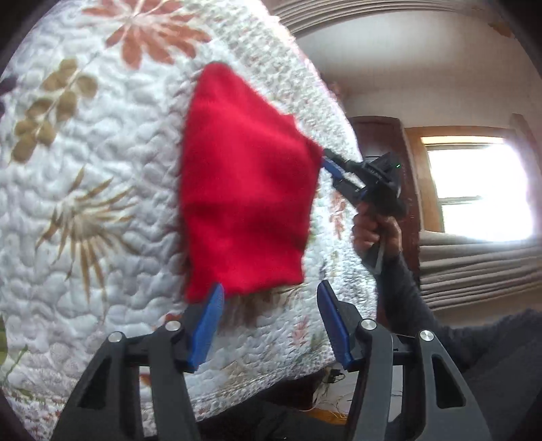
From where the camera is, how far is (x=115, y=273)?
0.418ft

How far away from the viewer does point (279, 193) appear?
0.673 ft

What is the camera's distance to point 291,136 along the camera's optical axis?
0.236 meters

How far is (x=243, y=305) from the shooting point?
0.791ft

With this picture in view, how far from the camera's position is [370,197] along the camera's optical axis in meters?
0.252

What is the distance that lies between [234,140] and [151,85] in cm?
10.3

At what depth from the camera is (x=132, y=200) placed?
5.41 inches

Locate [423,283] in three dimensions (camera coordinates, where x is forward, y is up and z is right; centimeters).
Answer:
(99.6, -33.6, 95.5)

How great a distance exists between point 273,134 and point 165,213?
5.53 inches

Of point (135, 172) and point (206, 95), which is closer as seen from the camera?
point (135, 172)

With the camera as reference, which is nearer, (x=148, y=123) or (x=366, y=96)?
(x=148, y=123)

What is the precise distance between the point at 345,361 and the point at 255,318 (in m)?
0.209

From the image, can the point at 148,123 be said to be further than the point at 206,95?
No

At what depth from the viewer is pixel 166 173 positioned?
0.537ft

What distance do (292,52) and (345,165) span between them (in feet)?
0.906

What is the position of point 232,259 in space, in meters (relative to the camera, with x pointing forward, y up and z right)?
(0.164, -0.024, -0.030)

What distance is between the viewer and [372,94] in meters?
1.600
